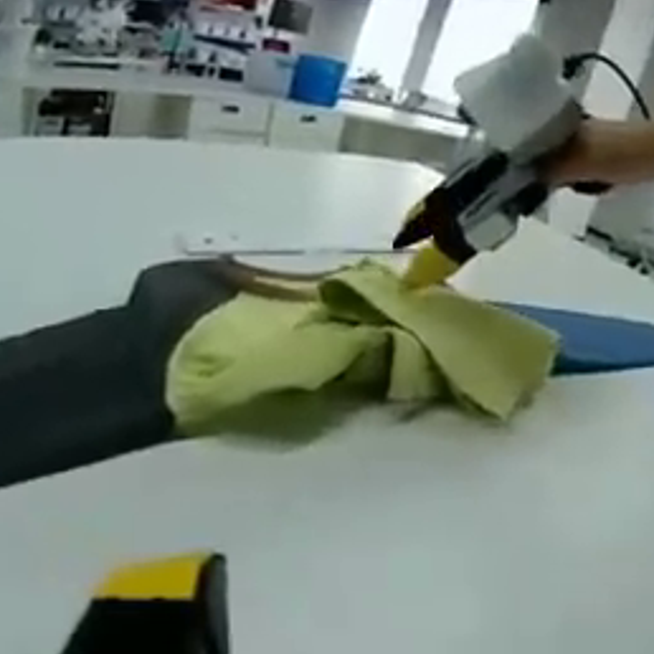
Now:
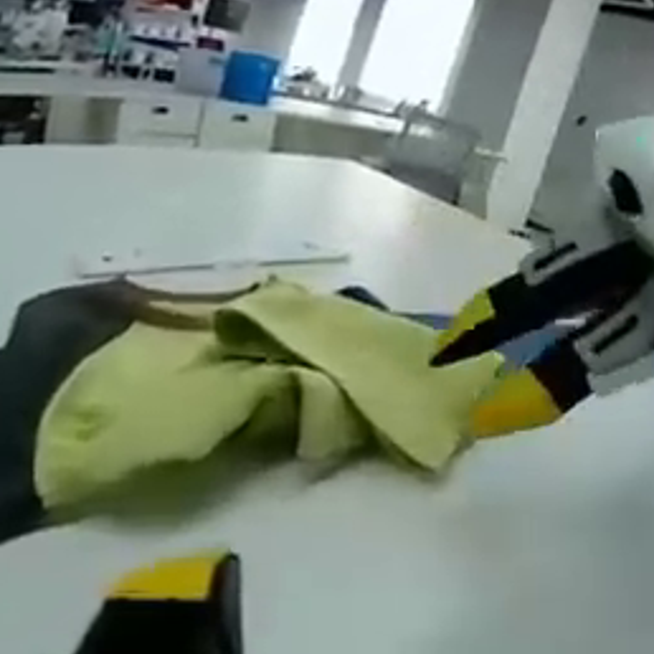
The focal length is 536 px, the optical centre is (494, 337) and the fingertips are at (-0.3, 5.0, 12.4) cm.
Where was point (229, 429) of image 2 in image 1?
[333, 373]
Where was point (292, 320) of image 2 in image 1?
[384, 293]
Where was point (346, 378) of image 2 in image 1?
[428, 340]
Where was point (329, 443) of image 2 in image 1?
[412, 390]
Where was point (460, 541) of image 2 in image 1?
[520, 474]
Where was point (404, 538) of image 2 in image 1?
[473, 478]
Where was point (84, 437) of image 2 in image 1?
[207, 374]
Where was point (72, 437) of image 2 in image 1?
[196, 374]
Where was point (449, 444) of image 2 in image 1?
[513, 399]
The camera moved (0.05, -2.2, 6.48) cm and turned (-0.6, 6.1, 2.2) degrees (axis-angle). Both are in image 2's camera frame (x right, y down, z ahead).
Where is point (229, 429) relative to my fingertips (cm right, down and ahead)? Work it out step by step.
Match in image 1: (333, 373)
Lens distortion: too large to triangulate
Depth by eye ≈ 22.3 cm
Right of the camera ≈ -12.2 cm
Down from the camera ≈ 4.3 cm
Offset = (right, down, depth) - fingertips = (-12.2, 4.3, 22.3) - (-0.3, 5.0, 12.4) = (-11.9, -0.7, 9.9) cm
If I closed now, would that point be between the fingertips? no
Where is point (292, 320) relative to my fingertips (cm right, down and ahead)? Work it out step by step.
Match in image 1: (384, 293)
Lens distortion: too large to triangulate
Depth by eye ≈ 30.7 cm
Right of the camera ≈ -12.2 cm
Down from the camera ≈ -1.0 cm
Offset = (right, down, depth) - fingertips = (-12.2, -1.0, 30.7) - (-0.3, 5.0, 12.4) = (-11.9, -6.0, 18.3) cm
If I closed now, would that point be between the fingertips? no
